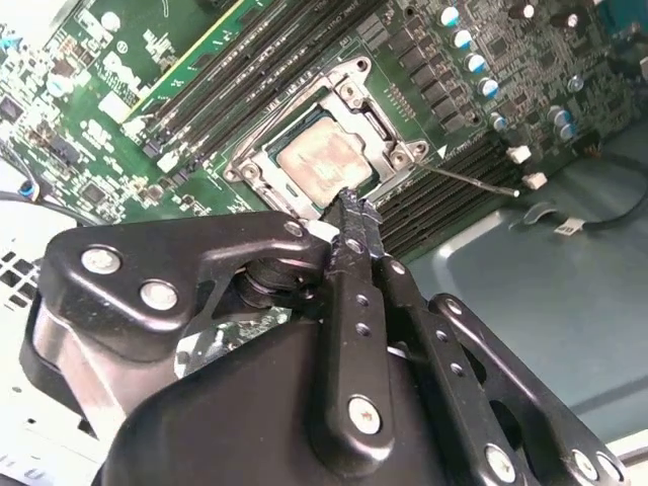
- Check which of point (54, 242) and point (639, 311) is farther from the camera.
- Point (639, 311)
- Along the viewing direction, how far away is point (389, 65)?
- 20.3 centimeters
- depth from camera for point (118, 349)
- 6.6 centimeters
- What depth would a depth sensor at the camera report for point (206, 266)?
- 8.6 centimeters
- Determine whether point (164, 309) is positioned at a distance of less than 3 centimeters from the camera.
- No
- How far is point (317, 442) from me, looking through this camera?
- 6.0 centimeters
